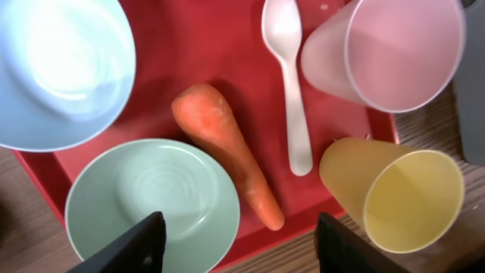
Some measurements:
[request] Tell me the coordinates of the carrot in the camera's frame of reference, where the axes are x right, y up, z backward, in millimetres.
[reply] (-28, 19, -166)
